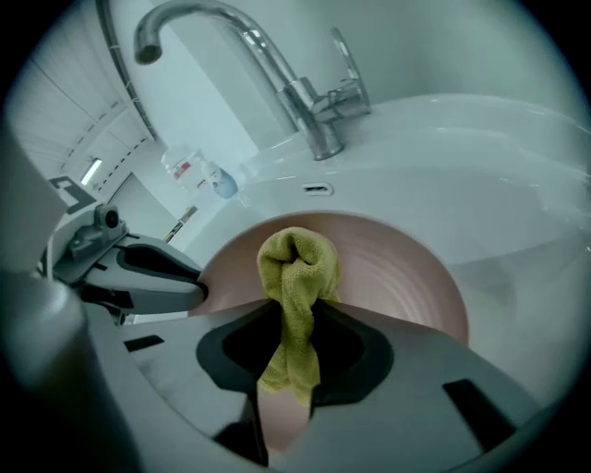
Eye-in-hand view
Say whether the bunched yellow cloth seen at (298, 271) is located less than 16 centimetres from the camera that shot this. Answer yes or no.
Yes.
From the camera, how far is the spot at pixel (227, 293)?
11.1 centimetres.
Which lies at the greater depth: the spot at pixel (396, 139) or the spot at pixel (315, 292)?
The spot at pixel (396, 139).
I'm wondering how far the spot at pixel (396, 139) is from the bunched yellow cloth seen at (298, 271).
18.3 centimetres.
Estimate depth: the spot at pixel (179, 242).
38.8 centimetres.
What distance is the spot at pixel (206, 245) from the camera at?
35.4 centimetres.
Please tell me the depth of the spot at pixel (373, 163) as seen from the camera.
11.6 centimetres.
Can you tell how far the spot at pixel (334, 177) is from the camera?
14.9 centimetres.
